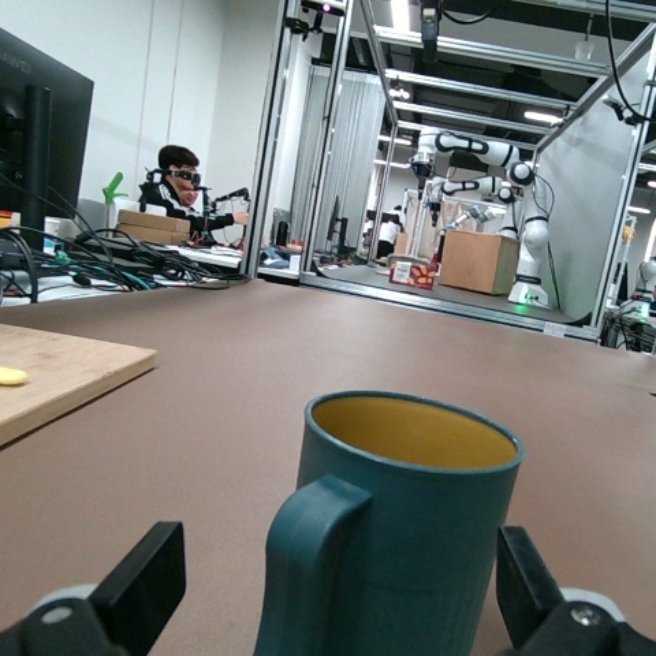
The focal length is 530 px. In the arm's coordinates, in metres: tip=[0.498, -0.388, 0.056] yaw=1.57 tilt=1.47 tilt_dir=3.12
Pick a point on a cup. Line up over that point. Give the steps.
Cup: at (381, 540)
Going straight down, the gripper lands at: (342, 534)
Offset right in the image ≈ 0.011 m
Offset up in the image ≈ -0.008 m
Image right, in the arm's axes = (cos(yaw), sin(yaw)) = (cos(1.57), sin(1.57)) = (0.001, 1.000)
Image up, in the arm's axes = (-sin(yaw), cos(yaw)) = (-1.000, 0.001)
Move = offset right * image right + offset up * image up = 0.011 * (0.001, 1.000) + (-0.008) * (-1.000, 0.001) = (0.008, 0.011) m
New position = tip + move = (0.498, -0.388) + (0.008, 0.011) = (0.506, -0.377) m
Length of the move = sqrt(0.008^2 + 0.011^2) = 0.014 m
Lined up before moving (within 0.02 m)? 0.014 < 0.02, so yes
